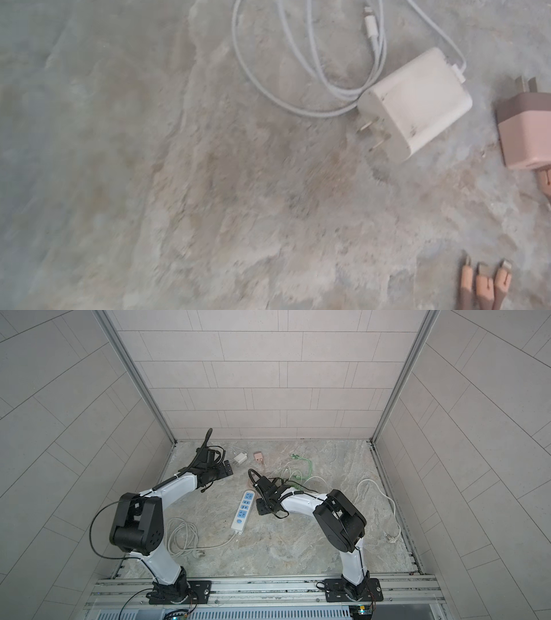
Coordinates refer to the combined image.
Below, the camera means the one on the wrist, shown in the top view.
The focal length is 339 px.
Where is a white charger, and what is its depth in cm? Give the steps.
Location: (415, 105)
Edges: (379, 130), (458, 70)
Apparent span = √((458 - 379)² + (130 - 70)²) = 99 px
Real span ≈ 6.5 cm
Depth = focal length · real span / apparent span = 339 · 6.5 / 99 = 22.3 cm
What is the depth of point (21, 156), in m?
0.167
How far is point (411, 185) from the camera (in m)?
0.225
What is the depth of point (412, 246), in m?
0.217
